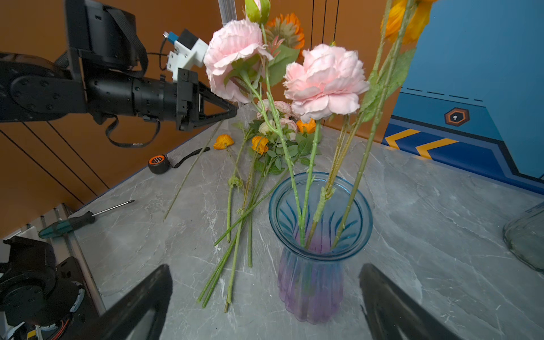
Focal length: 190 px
Prompt: Sideways move to line up with the vase seen at (320, 261), please. Give it in centimeters. No need to be exact.
Response: right by 5

Prompt: Tell me the along-axis distance from the gripper's tips to the vase seen at (320, 261). Give it in centimeters. No need to be exact. Digits only.
Response: 5

